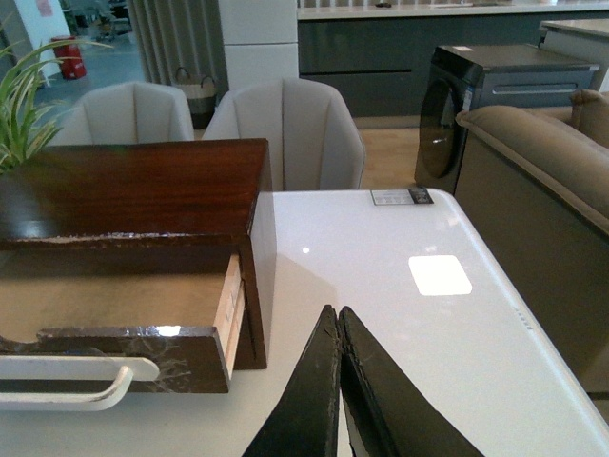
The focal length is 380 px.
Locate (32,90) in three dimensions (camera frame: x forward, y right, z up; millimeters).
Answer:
(712, -516, 270)

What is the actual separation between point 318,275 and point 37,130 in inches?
23.96

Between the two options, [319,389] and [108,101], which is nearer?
[319,389]

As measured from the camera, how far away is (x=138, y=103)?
118.4cm

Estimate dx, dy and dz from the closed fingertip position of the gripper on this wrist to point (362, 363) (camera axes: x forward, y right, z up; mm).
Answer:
(-24, 4, -4)

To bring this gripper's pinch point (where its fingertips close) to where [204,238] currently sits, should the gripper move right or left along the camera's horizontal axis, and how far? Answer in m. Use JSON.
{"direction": "left", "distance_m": 0.104}

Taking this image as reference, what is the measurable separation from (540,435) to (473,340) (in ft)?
0.462

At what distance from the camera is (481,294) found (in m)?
0.619

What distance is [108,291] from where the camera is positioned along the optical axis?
16.43 inches

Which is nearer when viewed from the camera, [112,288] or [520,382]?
[112,288]

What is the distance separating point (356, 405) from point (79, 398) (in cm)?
27.4

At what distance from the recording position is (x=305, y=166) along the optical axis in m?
1.227

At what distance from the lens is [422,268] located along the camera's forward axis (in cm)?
67.8

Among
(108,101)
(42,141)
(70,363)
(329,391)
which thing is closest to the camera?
(329,391)

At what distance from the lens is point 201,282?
16.81 inches

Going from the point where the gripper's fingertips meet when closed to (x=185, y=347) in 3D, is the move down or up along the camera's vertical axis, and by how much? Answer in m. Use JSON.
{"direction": "down", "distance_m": 0.065}

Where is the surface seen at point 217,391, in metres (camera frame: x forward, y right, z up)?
(0.320, -0.074, -0.135)

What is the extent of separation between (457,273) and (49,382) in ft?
1.957

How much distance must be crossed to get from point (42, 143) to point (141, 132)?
20.18 inches

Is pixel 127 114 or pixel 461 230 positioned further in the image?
pixel 127 114

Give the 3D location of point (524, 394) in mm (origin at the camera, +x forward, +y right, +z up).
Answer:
(469, 275, -202)

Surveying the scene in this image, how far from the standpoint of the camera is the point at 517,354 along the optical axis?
0.520m

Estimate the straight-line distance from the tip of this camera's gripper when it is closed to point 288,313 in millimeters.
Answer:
492

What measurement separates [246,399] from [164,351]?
7.78 inches

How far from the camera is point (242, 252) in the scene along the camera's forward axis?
37.3 centimetres

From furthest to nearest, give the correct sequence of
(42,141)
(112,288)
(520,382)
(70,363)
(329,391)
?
(42,141) → (520,382) → (112,288) → (70,363) → (329,391)

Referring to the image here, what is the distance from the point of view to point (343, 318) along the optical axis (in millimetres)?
93
